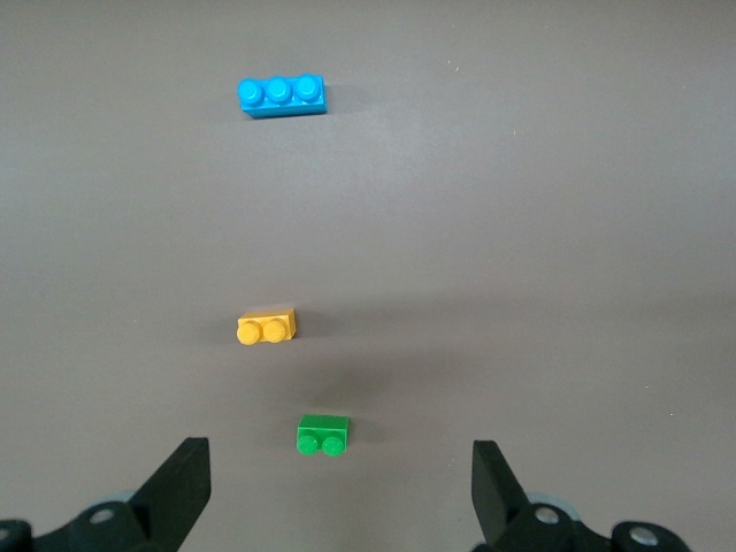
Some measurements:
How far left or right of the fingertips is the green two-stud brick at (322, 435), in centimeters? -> 5.3 centimeters to the left.
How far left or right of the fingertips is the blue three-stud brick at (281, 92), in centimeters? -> 9.1 centimeters to the left.
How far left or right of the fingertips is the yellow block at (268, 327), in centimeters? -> 11.4 centimeters to the left.
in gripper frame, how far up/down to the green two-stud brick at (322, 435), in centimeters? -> 16.8 centimeters down.
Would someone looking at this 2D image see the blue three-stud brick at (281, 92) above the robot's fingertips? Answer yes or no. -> Yes.
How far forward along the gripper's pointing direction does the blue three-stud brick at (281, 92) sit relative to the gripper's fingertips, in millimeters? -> 354 millimeters.
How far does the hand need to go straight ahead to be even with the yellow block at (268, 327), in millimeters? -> 370 millimeters.
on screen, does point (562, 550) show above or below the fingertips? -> Below.
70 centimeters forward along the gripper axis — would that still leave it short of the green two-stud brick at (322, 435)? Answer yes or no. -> No.
